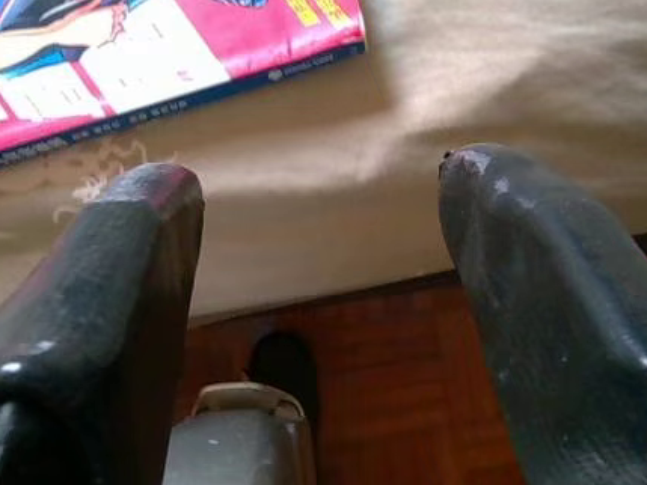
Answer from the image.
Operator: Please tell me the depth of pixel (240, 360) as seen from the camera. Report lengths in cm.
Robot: About 68.5 cm.
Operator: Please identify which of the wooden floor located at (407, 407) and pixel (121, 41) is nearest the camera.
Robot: Pixel (121, 41).
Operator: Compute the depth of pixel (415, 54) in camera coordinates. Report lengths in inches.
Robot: About 8.8 in.
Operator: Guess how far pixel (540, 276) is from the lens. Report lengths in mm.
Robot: About 66 mm.
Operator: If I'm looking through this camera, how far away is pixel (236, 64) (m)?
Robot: About 0.223 m.
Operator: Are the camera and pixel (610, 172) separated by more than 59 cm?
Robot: Nope.
